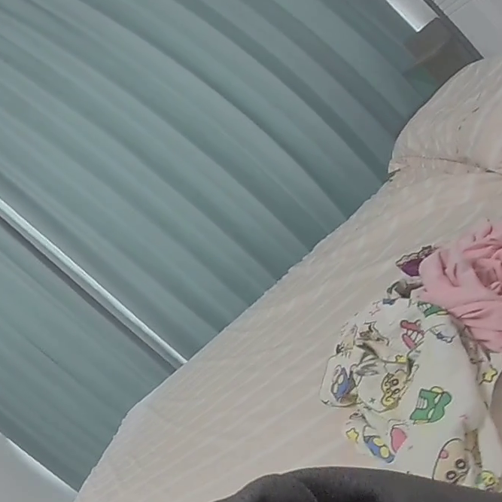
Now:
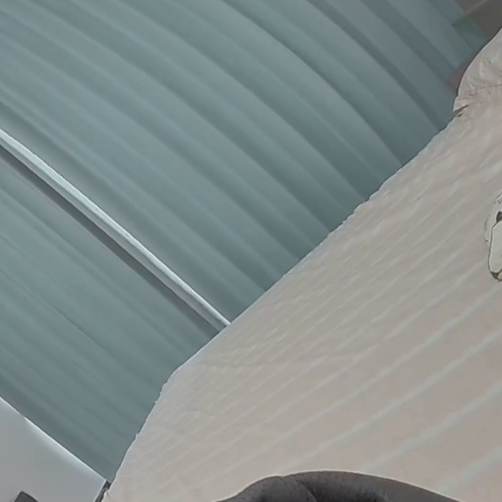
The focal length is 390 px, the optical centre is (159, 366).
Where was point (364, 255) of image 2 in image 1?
[274, 331]
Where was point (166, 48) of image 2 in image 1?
[121, 105]
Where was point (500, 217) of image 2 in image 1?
[337, 350]
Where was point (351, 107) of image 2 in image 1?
[296, 161]
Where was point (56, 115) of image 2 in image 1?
[23, 166]
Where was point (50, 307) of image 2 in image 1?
[25, 339]
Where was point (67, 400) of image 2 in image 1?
[43, 423]
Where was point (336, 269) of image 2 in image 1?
[253, 339]
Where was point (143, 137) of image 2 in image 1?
[102, 189]
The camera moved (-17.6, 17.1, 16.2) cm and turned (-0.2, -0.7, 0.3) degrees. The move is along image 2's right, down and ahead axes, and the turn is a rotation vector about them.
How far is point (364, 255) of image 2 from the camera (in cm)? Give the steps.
In image 1: (274, 331)
Lens distortion: too large to triangulate
Depth by eye ~ 86.5 cm
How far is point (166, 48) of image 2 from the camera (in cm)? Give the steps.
In image 1: (121, 105)
Lens distortion: too large to triangulate
Depth by eye ~ 130.5 cm
